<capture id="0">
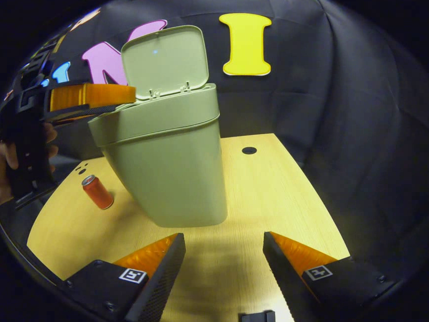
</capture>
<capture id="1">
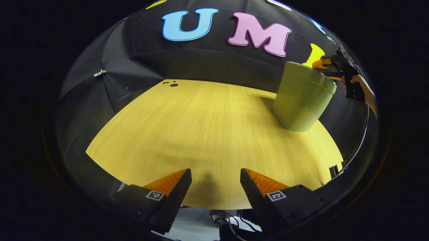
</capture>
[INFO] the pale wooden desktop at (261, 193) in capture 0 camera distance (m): 0.39
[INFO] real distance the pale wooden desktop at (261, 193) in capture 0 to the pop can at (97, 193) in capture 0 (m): 0.47
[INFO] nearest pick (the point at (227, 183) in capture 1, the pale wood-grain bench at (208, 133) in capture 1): point at (227, 183) in capture 1
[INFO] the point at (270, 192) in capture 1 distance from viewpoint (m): 0.08
